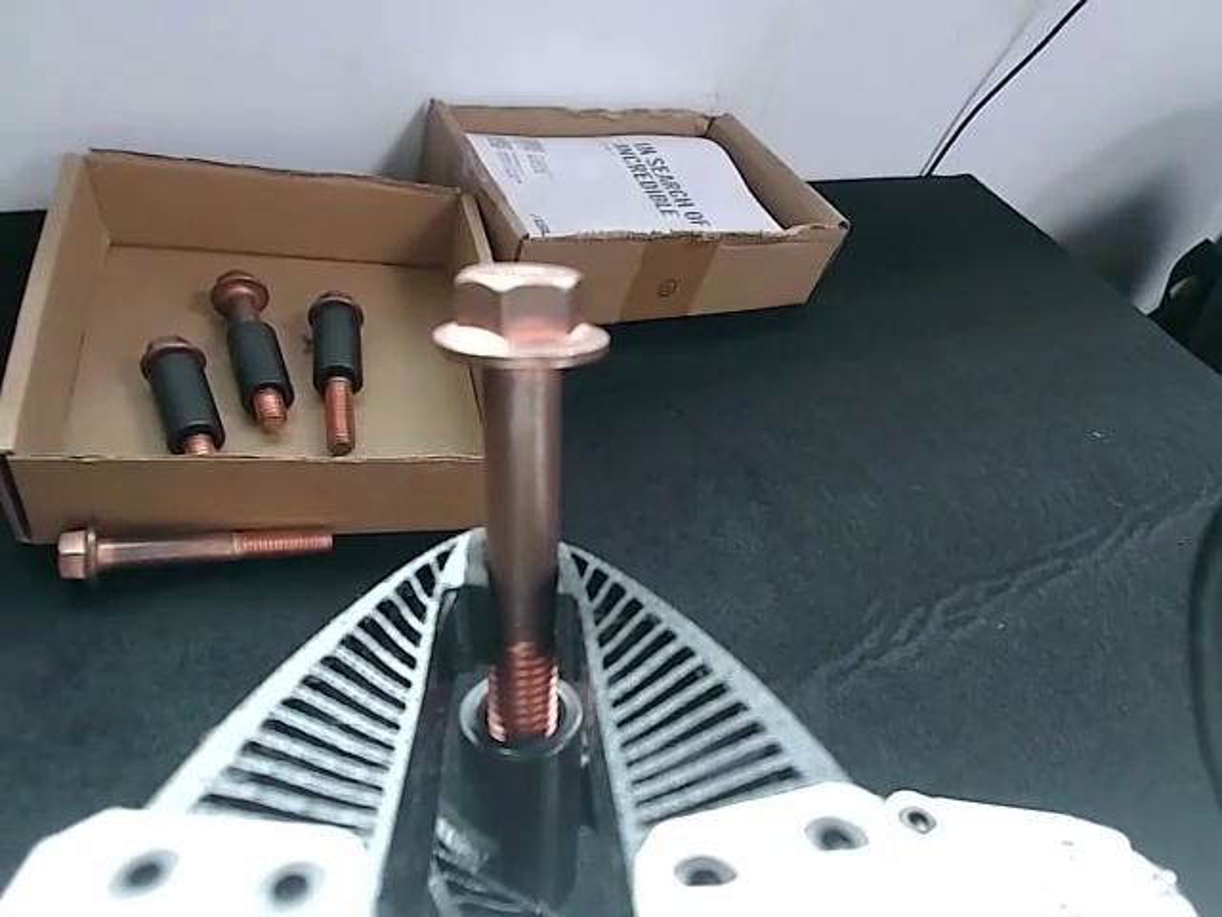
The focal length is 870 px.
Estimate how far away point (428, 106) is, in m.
0.431
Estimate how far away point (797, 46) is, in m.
0.527
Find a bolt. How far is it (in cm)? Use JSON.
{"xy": [239, 295], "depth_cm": 33.3}
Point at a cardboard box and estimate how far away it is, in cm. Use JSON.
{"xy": [142, 234], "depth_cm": 35.5}
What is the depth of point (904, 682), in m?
0.309
